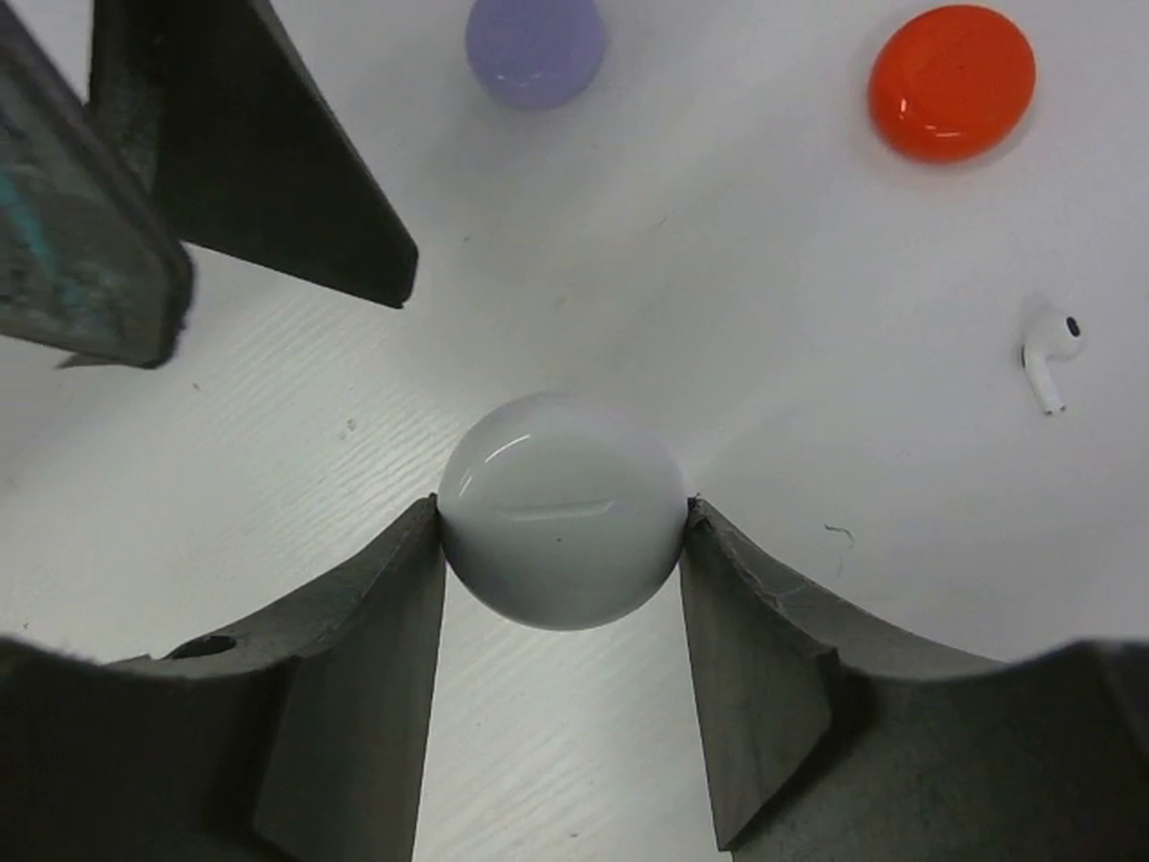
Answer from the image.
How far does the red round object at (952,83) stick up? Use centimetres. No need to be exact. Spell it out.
two centimetres
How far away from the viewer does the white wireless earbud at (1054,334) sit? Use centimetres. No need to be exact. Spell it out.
twenty-two centimetres
